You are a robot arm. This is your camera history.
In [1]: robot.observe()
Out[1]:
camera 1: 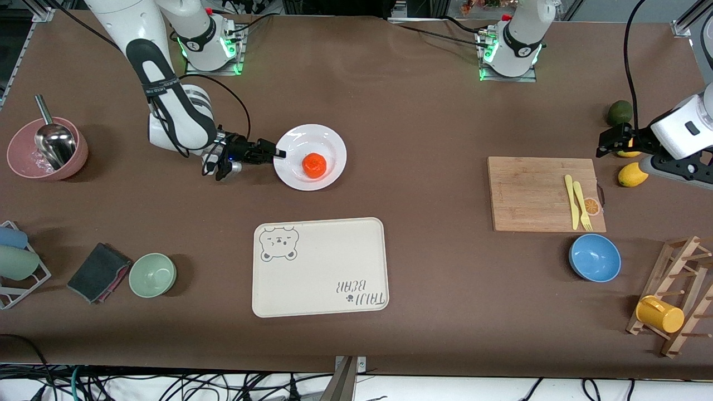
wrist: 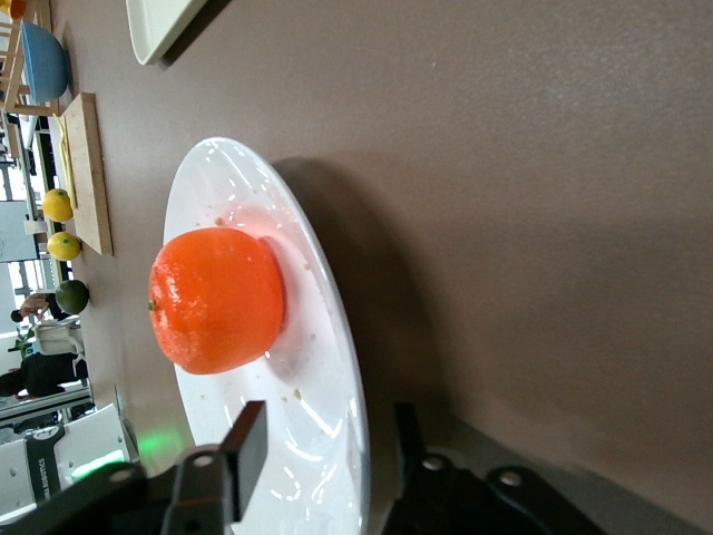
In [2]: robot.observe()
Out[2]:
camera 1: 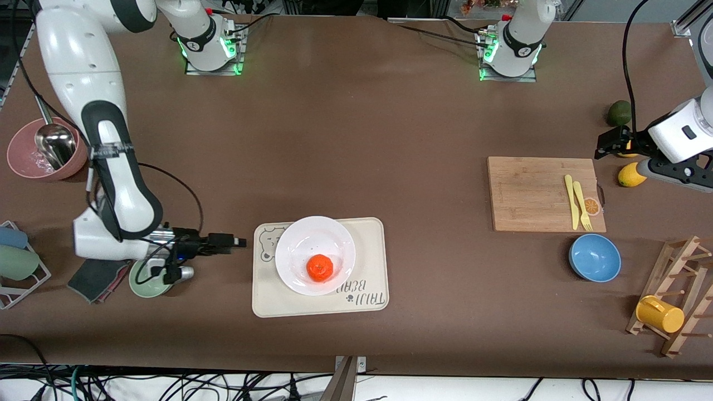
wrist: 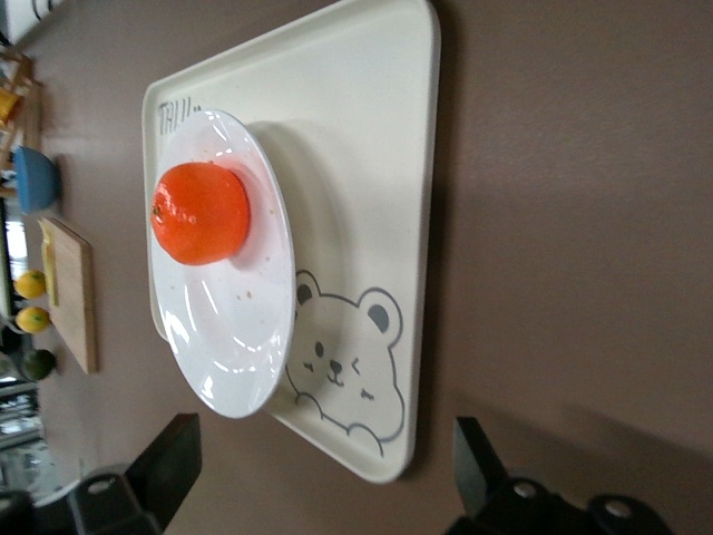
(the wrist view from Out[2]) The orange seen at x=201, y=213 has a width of seven centimetres.
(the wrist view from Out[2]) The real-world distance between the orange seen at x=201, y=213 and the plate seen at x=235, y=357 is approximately thirteen centimetres.
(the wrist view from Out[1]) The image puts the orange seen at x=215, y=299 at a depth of twenty centimetres.
